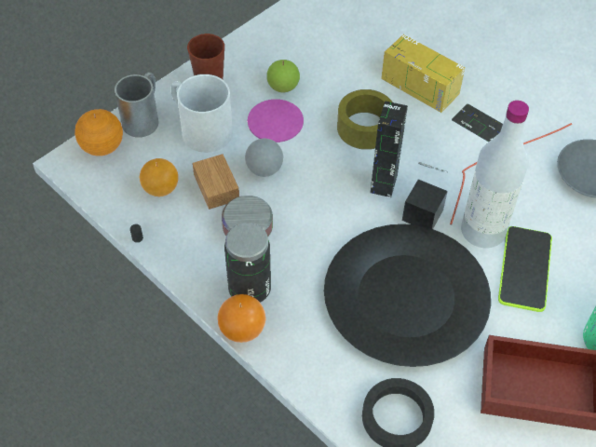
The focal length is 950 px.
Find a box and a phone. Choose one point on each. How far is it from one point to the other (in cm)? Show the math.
Box: pixel (422, 73), depth ≈ 172.2 cm
Phone: pixel (525, 269), depth ≈ 155.0 cm
Gap across the image ≈ 37.7 cm
Depth gap = 172.2 − 155.0 = 17.2 cm
Distance = √(gap across the image² + depth gap²) = √(37.7² + 17.2²) = 41.4 cm
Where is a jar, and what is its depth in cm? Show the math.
Position in the image: (248, 261)
Edge pixels: (226, 263), (270, 261)
Span in pixels = √((270 − 226)² + (263 − 261)²) = 44 px
Real span ≈ 6.6 cm
Depth = focal length × real span / span in pixels = 950 × 6.6 / 44 = 142.5 cm
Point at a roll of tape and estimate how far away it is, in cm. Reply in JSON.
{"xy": [358, 106], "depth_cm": 174.3}
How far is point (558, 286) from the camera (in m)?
1.542
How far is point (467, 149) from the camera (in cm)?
171.0
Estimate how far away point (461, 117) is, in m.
1.753
